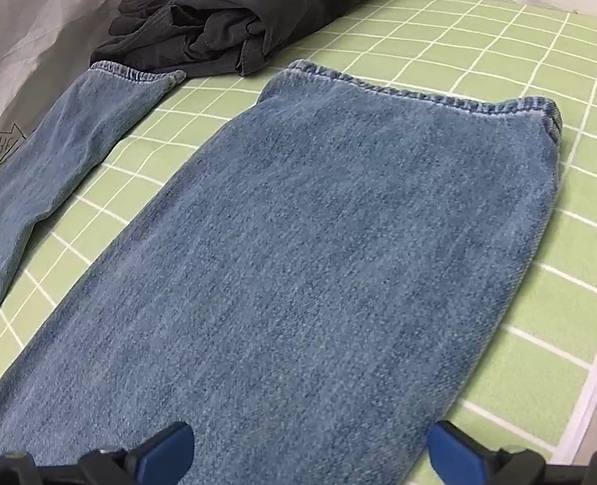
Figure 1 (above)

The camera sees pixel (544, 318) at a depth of 0.16 metres.
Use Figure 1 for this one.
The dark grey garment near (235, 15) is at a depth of 0.35 metres.
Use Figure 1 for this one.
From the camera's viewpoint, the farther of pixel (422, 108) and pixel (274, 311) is pixel (422, 108).
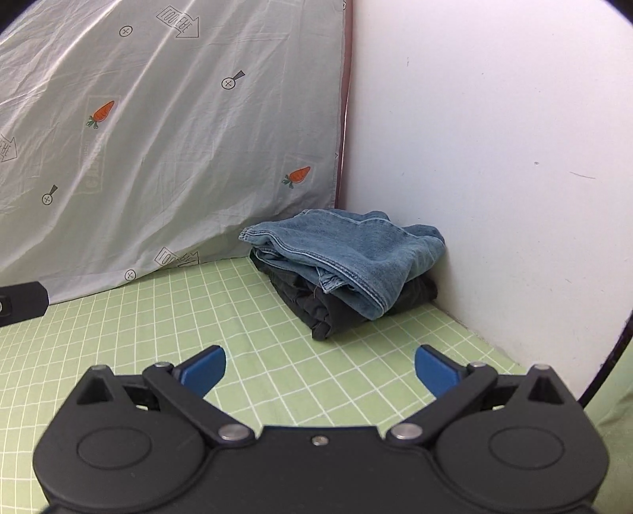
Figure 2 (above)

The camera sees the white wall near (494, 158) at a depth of 0.35 metres.
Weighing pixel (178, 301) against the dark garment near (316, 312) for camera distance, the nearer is the dark garment near (316, 312).
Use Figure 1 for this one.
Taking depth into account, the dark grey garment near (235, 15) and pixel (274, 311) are 0.29 metres apart.
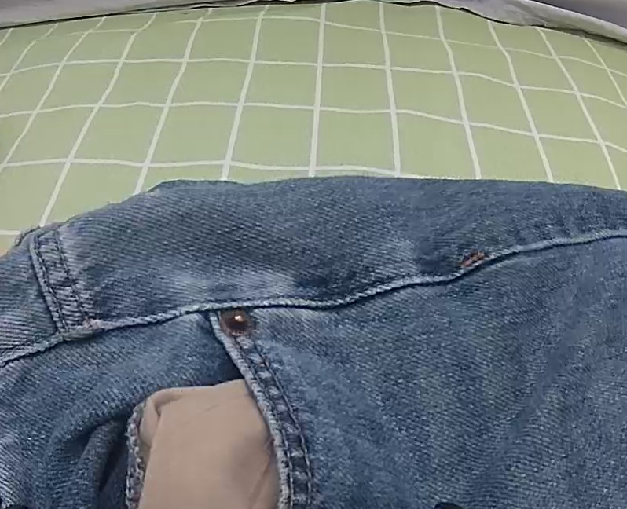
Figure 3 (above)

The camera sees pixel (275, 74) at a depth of 0.31 metres.
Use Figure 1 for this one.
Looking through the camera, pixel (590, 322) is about 0.15 metres away.
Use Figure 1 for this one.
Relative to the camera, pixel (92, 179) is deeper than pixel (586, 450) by 0.23 metres.
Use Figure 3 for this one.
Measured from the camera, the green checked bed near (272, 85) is 0.30 metres away.
